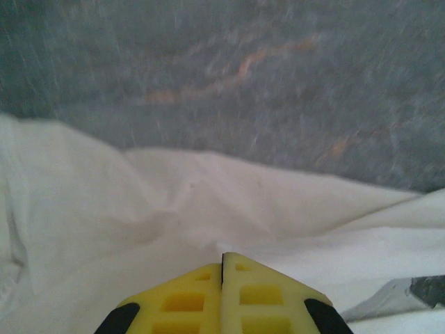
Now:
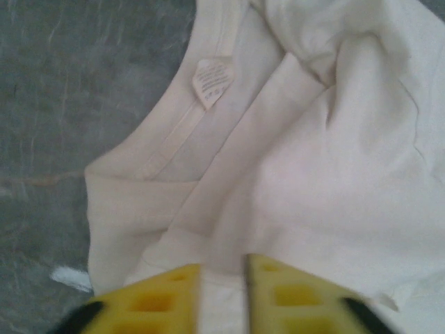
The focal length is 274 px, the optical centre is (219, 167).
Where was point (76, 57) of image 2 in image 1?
out of view
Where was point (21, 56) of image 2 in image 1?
out of view
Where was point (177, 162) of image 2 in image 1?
out of view
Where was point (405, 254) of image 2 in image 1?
out of view
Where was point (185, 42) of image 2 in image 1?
out of view
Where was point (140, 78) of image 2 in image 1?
out of view
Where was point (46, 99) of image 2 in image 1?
out of view
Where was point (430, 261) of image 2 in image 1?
out of view
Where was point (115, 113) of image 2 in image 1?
out of view
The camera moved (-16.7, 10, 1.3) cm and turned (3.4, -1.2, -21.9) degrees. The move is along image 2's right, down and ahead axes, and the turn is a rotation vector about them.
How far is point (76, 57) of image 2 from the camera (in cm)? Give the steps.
In image 1: out of view, so can't triangulate
Estimated depth ≈ 16.5 cm
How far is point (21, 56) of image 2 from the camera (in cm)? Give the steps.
In image 1: out of view, so can't triangulate
Estimated depth ≈ 16.0 cm
